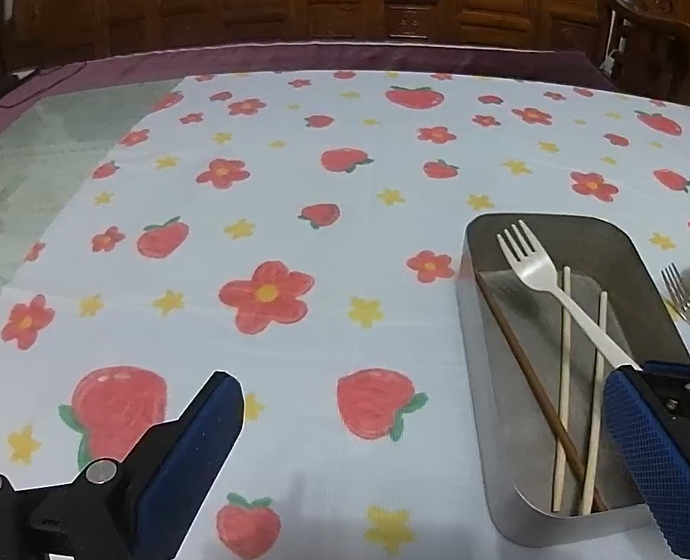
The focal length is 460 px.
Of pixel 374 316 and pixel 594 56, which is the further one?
pixel 594 56

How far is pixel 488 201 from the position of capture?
402mm

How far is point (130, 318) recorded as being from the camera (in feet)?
1.049

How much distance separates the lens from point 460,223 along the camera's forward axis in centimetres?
38.1

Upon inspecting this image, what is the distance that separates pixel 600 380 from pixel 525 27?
1.213 metres

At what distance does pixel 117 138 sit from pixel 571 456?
61.0cm

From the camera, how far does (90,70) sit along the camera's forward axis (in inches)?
45.93

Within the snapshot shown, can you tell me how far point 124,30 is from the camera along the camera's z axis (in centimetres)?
123.5

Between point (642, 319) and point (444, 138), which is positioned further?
point (444, 138)

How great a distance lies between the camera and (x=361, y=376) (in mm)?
278

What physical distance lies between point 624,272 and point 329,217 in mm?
244

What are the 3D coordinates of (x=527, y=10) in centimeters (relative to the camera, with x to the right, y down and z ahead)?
(49.9, -77.8, 107.4)

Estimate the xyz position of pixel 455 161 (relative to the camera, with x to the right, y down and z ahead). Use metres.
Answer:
(0.114, -0.123, 0.456)

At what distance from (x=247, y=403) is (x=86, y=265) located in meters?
0.213

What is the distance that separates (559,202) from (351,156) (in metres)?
0.218

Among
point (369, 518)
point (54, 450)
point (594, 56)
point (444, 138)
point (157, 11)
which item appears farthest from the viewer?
point (157, 11)

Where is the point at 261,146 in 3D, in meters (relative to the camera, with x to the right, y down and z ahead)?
(-0.097, -0.147, 0.495)

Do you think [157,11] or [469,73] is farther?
[157,11]

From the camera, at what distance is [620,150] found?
47.6cm

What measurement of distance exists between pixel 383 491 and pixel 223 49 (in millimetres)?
1266

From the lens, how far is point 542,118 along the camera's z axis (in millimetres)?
537

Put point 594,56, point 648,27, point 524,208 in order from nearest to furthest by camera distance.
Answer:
point 524,208
point 648,27
point 594,56

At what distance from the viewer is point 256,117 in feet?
1.816
